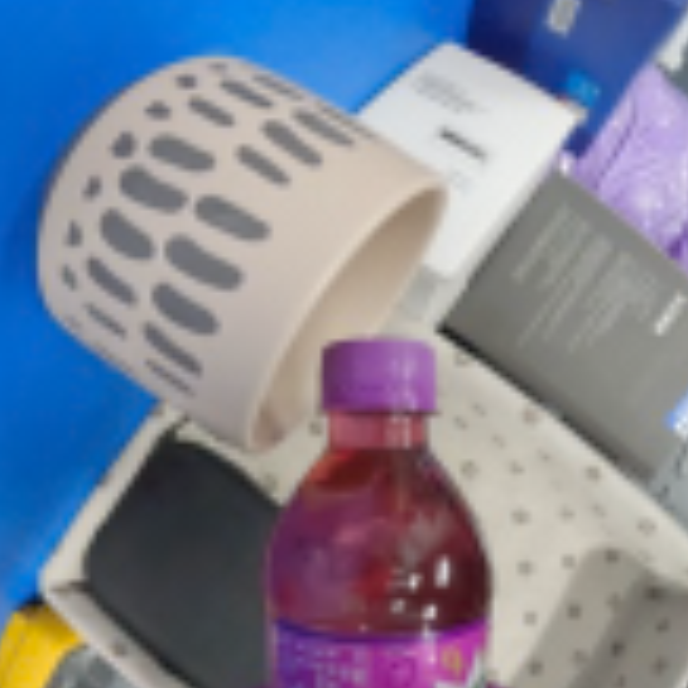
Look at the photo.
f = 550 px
Relative to the camera, the spot at (564, 476) sits at a depth of 29.6 cm.
Of the spot at (381, 665) and the spot at (533, 280), the one in front from the camera's view is the spot at (381, 665).
The spot at (173, 287) appears at a camera distance of 11.7 cm.
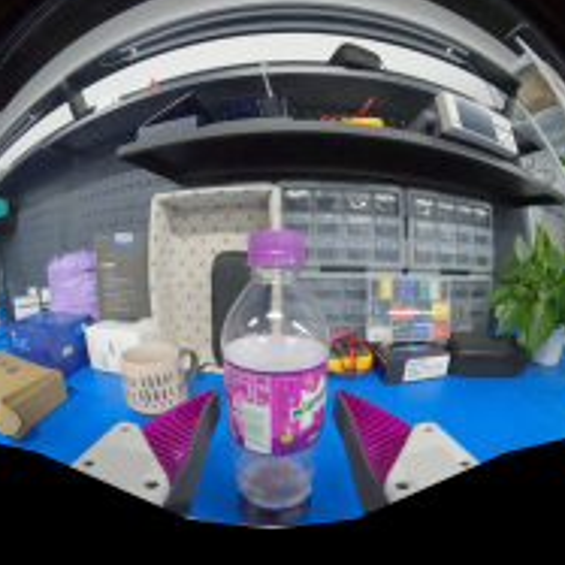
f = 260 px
Relative to the camera, the spot at (143, 131) sits at a depth of 44.4 cm.
Of the spot at (388, 427) and the spot at (89, 231), the one in front from the camera's view is the spot at (388, 427).
The spot at (333, 388) appears at a camera distance of 42.3 cm.
